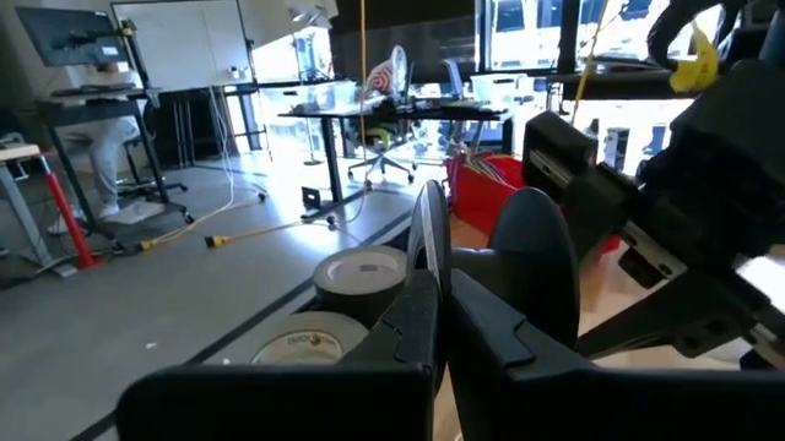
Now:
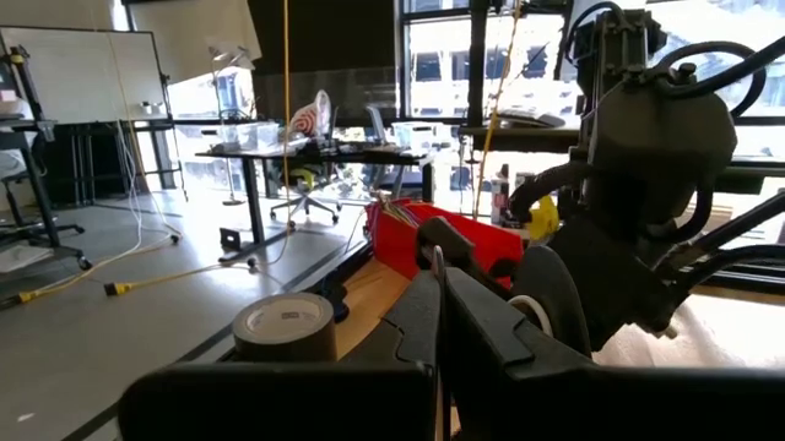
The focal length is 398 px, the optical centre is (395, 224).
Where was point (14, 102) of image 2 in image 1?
[127, 72]
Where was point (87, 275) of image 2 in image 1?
[191, 228]
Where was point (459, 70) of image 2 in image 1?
[545, 16]
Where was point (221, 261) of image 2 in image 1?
[303, 218]
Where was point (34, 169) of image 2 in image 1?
[146, 133]
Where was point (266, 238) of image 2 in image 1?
[344, 196]
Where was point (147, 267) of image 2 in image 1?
[239, 222]
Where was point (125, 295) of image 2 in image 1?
[222, 247]
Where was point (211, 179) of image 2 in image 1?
[293, 140]
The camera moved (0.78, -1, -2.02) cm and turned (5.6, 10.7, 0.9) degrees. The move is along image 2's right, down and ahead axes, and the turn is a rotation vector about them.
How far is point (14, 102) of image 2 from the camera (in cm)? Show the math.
In image 1: (127, 72)
Lens distortion: small
Corrected for the turn = (127, 72) rotated by (-5.6, -10.7, -0.9) degrees = (12, 100)
Disparity in x = 12 - 14 = -2 px, too small to triangulate
Estimated depth: about 248.4 cm
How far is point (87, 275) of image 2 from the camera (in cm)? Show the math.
In image 1: (191, 228)
Lens distortion: small
Corrected for the turn = (191, 228) rotated by (-5.6, -10.7, -0.9) degrees = (84, 274)
Disparity in x = 84 - 87 = -3 px, too small to triangulate
Estimated depth: about 274.7 cm
